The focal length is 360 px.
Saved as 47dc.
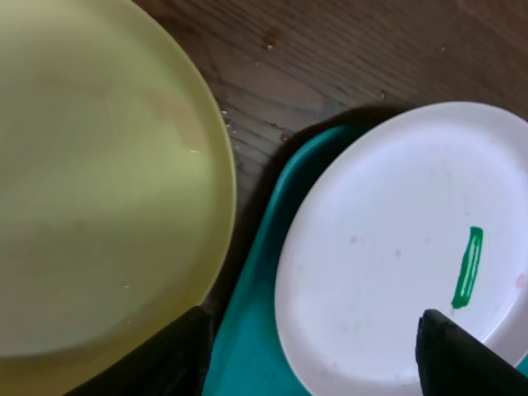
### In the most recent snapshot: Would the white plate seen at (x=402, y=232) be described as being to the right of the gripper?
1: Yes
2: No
1

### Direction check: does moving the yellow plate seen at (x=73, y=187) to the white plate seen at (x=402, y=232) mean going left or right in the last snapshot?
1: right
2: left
1

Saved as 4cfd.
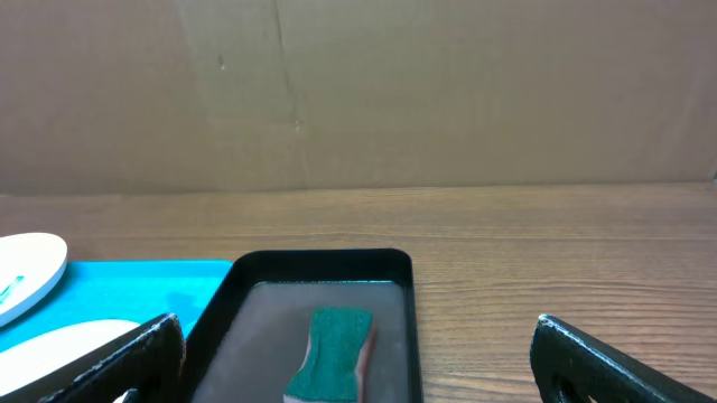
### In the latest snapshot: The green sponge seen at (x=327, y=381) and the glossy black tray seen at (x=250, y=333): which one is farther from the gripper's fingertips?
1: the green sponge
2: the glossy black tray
2

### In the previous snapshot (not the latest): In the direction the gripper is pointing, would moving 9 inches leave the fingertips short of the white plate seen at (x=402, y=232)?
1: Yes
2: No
2

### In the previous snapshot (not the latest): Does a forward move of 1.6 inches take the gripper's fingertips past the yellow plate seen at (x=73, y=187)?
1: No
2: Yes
1

